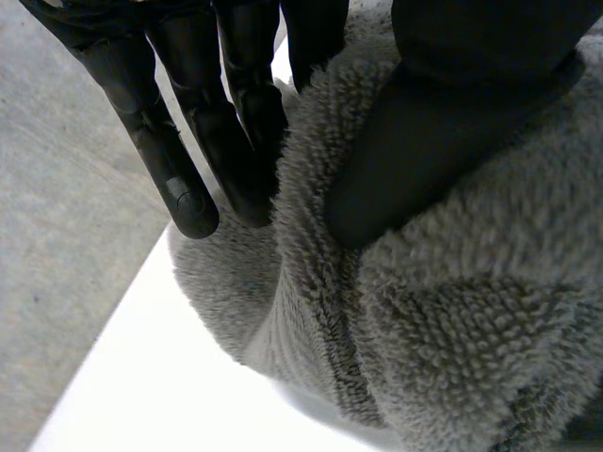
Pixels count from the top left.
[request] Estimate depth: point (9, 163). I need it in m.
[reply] Roughly 0.506m from the viewpoint.
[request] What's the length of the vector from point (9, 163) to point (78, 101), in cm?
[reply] It's about 13.3cm.
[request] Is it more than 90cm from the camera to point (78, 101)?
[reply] Nope.
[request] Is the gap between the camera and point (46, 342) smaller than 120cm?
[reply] Yep.
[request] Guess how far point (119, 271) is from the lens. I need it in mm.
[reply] Close to 583mm.
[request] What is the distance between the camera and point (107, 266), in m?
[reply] About 0.574m.
